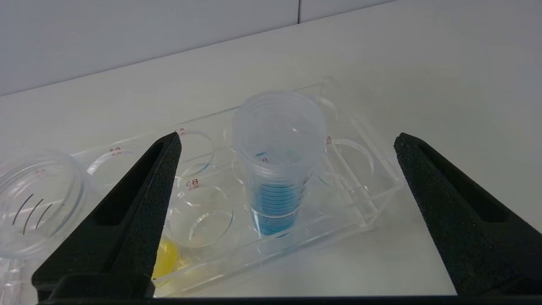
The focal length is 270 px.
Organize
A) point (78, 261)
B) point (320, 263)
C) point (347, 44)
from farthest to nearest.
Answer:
point (347, 44), point (320, 263), point (78, 261)

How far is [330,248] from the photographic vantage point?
0.625 ft

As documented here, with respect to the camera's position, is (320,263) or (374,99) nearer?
(320,263)

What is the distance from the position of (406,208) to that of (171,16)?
11.54 inches

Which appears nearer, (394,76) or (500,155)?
(500,155)

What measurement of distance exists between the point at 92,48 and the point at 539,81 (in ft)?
1.548

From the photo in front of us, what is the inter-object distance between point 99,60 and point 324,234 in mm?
296

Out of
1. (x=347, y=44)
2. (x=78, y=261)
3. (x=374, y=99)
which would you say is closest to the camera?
(x=78, y=261)

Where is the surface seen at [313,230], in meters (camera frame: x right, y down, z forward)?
(0.033, 0.058, 0.197)

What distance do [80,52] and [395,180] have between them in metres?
0.334

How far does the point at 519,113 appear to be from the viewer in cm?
26.0

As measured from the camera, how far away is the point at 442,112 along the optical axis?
0.861 feet

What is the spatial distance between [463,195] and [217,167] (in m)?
0.180

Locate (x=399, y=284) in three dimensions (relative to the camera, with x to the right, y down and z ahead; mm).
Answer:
(85, 87, 176)

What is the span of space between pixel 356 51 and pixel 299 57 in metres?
0.068

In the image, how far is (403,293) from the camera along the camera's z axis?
17.3 centimetres

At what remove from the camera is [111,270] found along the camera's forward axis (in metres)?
0.063

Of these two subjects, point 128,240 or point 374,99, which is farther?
point 374,99

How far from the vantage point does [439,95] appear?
27.6cm

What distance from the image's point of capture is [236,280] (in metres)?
0.180

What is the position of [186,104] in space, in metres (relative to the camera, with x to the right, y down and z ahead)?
(-0.082, -0.046, 0.275)

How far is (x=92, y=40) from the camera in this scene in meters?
0.281

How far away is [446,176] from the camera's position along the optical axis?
90 mm
